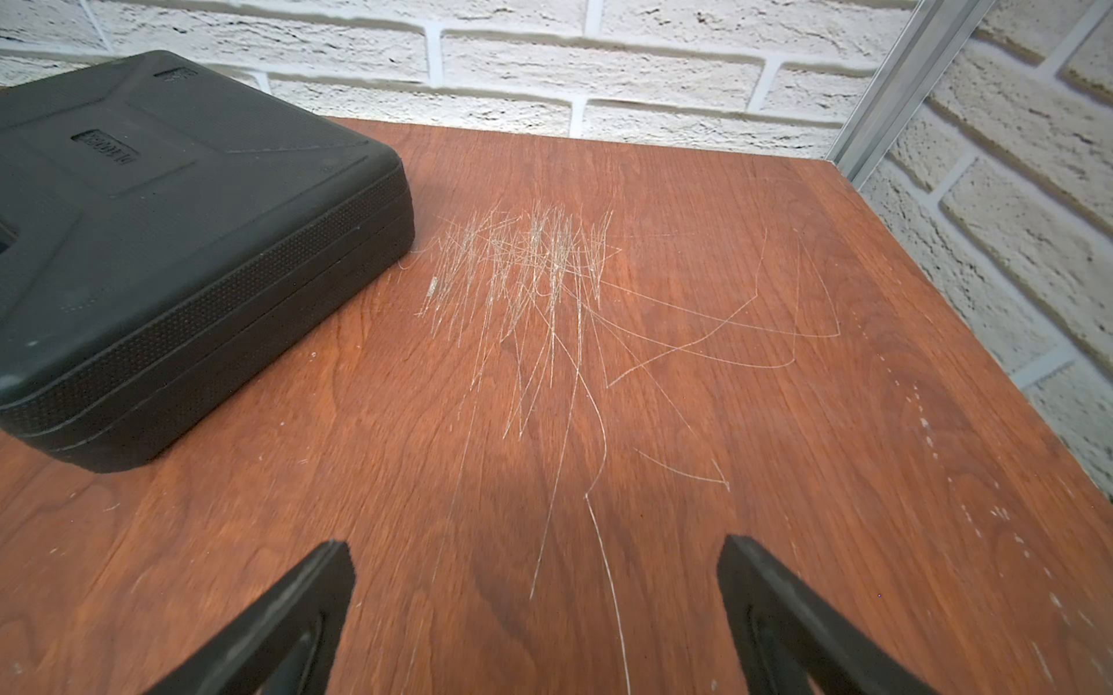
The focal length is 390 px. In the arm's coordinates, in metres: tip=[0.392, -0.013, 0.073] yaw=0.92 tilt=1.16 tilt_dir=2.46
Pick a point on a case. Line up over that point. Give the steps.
Case: at (179, 241)
Where the gripper would land: (527, 605)
Gap right in the picture ≈ -0.145 m
Gap up in the picture ≈ 0.106 m
Picture right, in the arm's axes = (cos(yaw), sin(yaw)) = (cos(0.92), sin(0.92)) = (0.606, 0.796)
Picture up, in the arm's axes = (-sin(yaw), cos(yaw)) = (-0.796, 0.606)
Move = gap right × picture right + gap up × picture up = -0.145 × (0.606, 0.796) + 0.106 × (-0.796, 0.606) = (-0.172, -0.051) m
Goal = tip + move = (0.392, -0.013) + (-0.172, -0.051) = (0.220, -0.064) m
Distance to move = √((-0.172)² + (-0.051)²) = 0.179 m
Already lined up (within 0.02 m)? 0.179 ≥ 0.02, so no
